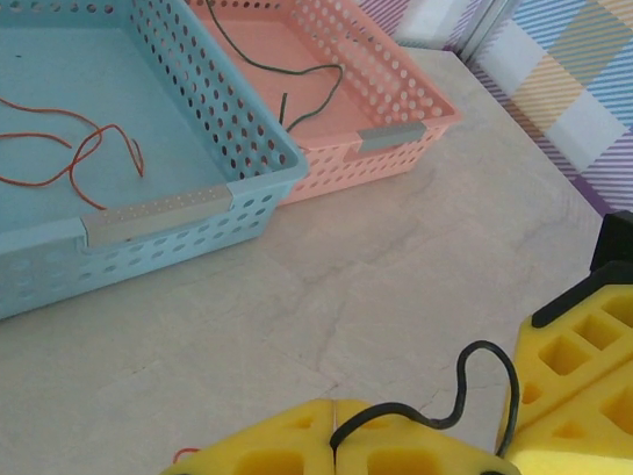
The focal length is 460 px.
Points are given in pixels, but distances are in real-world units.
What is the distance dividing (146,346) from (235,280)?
0.077 metres

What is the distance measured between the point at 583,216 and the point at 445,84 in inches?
10.44

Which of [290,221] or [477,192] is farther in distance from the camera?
[477,192]

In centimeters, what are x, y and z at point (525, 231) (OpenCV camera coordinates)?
(23.5, -0.7, 50.3)

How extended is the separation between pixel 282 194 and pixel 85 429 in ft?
0.600

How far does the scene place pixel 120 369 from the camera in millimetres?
263

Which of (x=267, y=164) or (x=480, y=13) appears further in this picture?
(x=480, y=13)

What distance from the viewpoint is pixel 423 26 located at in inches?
28.50

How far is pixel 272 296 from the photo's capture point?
331 millimetres

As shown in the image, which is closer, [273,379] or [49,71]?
[273,379]

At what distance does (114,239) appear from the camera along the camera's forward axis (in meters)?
0.229

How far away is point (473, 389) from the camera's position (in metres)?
0.343

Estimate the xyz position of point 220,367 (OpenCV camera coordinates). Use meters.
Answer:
(-0.060, 0.082, 0.285)

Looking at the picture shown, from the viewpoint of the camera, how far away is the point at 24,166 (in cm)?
32.0

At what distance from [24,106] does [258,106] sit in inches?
7.18

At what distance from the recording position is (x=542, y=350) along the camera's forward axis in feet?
0.390

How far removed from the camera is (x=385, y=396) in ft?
1.027

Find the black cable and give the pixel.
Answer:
(481, 346)
